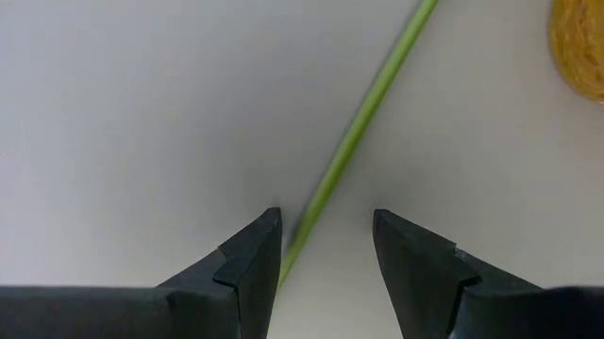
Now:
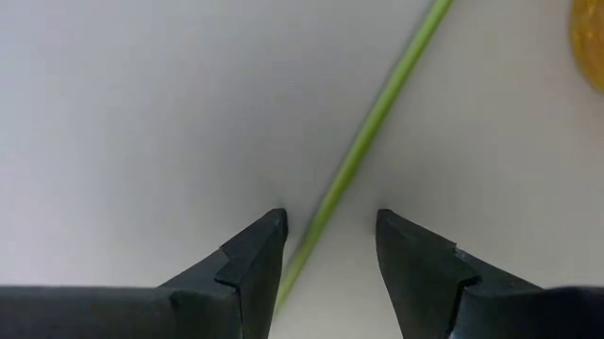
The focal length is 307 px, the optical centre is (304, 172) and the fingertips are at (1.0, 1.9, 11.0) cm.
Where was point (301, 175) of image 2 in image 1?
[291, 174]
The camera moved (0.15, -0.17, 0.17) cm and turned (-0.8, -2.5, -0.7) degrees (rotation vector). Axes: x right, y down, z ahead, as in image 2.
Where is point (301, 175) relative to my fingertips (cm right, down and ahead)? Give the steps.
Match in image 1: (291, 174)
Lens distortion: small
Without the rotation = (291, 174) rotated by (0.8, 2.5, 0.7) degrees = (304, 170)
Shift in y = 170 - 175 = -5 px, too small to triangulate
Depth by eye: about 10.2 cm
Right of the camera = (x - centre x) * depth / focal length = (301 - 304) * 10.2 / 307 = -0.1 cm
Down from the camera = (y - centre y) * depth / focal length = (175 - 172) * 10.2 / 307 = 0.1 cm
Offset = (right, down, depth) - fingertips = (-0.1, 0.1, 10.2) - (1.0, 1.9, 11.0) = (-1.1, -1.8, -0.8) cm
Between the fingers? no
